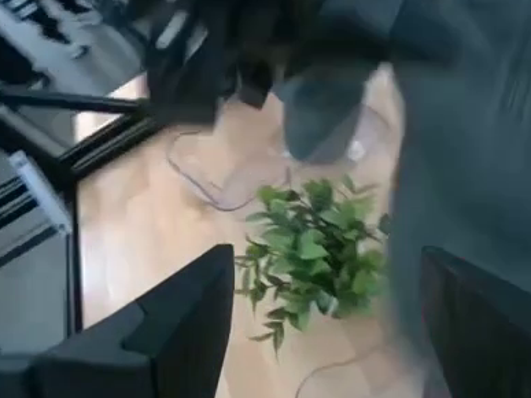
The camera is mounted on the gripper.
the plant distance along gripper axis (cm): 22.8
